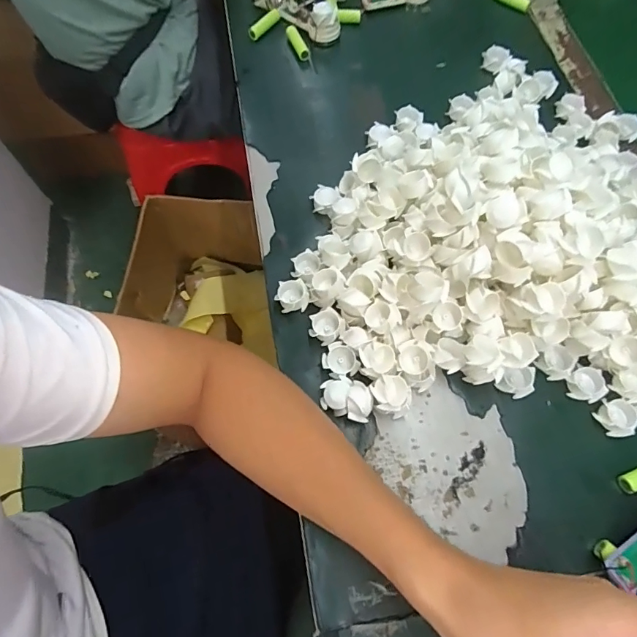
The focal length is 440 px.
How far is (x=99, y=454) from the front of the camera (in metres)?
1.057

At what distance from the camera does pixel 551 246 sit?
337 millimetres

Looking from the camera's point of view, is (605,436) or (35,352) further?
(605,436)

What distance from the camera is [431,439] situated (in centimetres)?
37.2

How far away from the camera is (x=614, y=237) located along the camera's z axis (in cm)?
35.3

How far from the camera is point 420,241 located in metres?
0.374

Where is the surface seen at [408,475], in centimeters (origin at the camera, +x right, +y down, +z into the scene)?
(7.5, 13.0, 36.0)

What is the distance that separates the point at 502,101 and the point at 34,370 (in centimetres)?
50.6

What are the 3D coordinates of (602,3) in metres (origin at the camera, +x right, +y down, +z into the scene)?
(0.416, -0.462, 0.647)

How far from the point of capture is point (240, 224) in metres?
0.947

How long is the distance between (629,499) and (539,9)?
591mm

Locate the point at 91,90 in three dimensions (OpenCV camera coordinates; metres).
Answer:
(-0.391, -0.394, 0.774)

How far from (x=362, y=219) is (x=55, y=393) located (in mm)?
279

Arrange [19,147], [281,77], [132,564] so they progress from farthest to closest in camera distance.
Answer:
[19,147] → [281,77] → [132,564]

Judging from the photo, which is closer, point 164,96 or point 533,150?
point 533,150

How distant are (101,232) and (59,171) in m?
0.218

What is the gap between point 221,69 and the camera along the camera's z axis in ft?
2.441

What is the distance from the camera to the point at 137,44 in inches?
27.71

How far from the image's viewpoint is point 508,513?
346 millimetres

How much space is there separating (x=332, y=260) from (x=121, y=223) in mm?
1210

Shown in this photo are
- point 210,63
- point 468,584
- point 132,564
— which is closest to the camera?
point 468,584

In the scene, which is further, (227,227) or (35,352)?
(227,227)

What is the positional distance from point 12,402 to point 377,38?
0.574 m
